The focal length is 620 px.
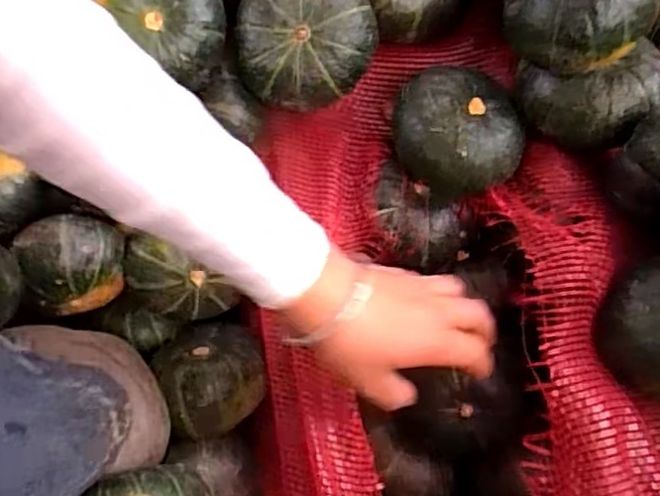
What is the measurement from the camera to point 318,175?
48.1 centimetres

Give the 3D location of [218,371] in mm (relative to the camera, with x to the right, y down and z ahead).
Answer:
(-80, 89, 450)

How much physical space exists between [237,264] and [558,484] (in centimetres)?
23.7

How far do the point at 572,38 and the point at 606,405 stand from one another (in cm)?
22.2

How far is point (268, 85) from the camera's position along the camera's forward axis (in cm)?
44.8

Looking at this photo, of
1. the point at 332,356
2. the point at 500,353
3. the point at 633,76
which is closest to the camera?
the point at 332,356

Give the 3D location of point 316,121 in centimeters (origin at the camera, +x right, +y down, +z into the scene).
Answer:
(-1.1, -10.0, 49.3)

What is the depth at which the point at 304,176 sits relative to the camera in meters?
0.483

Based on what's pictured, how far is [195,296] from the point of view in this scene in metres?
0.463

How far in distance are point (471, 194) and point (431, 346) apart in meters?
0.142

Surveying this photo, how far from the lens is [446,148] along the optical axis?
0.417 meters

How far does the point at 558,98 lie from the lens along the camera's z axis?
16.66 inches

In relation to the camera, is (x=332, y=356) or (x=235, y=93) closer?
(x=332, y=356)

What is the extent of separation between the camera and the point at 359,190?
475mm

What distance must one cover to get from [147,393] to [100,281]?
0.314 feet

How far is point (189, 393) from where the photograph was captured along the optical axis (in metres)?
0.443

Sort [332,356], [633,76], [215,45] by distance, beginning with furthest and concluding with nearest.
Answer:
[215,45]
[633,76]
[332,356]

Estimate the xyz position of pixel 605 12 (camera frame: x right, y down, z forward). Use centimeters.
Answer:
(15.9, -13.6, 35.7)

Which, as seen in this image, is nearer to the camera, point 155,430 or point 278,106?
point 155,430

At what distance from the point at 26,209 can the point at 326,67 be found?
0.242 meters

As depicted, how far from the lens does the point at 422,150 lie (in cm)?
42.4

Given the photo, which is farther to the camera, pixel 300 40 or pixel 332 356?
pixel 300 40
